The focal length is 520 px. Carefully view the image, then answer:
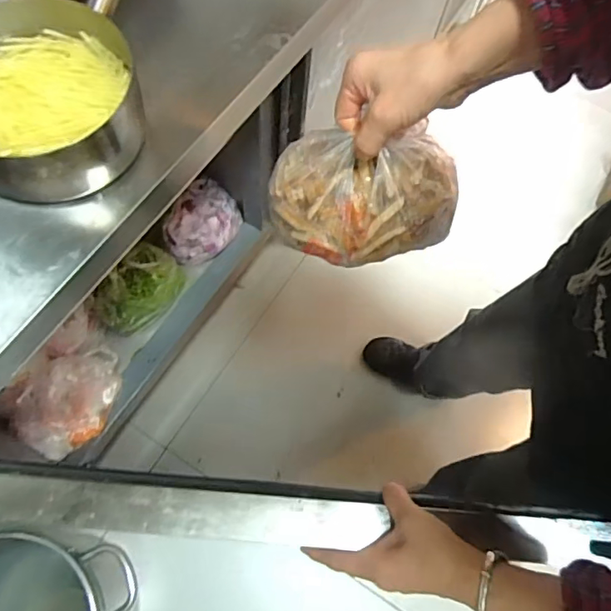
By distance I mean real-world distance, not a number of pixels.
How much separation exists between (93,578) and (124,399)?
31.6 centimetres

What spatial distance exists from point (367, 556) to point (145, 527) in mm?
199

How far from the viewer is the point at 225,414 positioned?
1210 millimetres

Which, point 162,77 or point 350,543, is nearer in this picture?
point 350,543

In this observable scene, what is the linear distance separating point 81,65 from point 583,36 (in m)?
0.45

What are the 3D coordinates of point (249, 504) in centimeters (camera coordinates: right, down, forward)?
(-5.2, 18.3, 47.4)

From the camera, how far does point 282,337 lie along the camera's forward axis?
1301 millimetres

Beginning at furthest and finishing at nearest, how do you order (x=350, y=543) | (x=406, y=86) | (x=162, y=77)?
(x=162, y=77) → (x=350, y=543) → (x=406, y=86)

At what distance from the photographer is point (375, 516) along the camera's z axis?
0.48 m

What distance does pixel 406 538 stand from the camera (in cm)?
44.7

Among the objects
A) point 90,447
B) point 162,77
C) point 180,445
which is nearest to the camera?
point 162,77

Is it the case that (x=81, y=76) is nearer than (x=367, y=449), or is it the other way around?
(x=81, y=76)

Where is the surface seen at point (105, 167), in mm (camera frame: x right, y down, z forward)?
(-200, -137, 515)

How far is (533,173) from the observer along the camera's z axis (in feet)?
5.08

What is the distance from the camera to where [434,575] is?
0.42 metres

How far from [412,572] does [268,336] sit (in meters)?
0.89

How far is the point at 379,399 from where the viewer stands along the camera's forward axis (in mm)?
1264

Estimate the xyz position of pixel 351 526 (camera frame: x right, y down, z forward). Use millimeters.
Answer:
(43, 204, 476)

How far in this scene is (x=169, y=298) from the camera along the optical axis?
1.06m

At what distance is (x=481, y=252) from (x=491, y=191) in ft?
0.63

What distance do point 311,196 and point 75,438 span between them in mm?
734

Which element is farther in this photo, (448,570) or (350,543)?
(350,543)

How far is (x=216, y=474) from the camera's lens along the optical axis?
1160 millimetres
